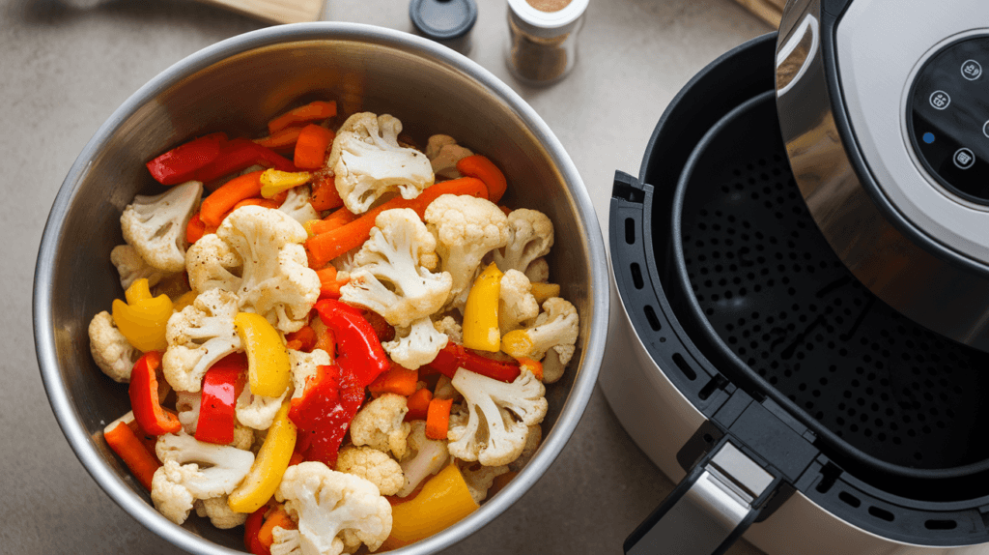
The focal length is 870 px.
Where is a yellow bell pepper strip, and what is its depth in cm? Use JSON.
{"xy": [266, 465], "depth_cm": 39.5}
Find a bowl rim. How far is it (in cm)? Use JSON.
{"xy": [245, 45], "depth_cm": 41.2}
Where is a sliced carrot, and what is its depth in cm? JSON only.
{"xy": [365, 222], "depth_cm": 43.0}
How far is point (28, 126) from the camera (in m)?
0.546
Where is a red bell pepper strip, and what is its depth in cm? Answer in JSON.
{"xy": [241, 160], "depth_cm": 45.2}
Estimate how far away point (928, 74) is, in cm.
32.0
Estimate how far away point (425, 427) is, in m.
0.422
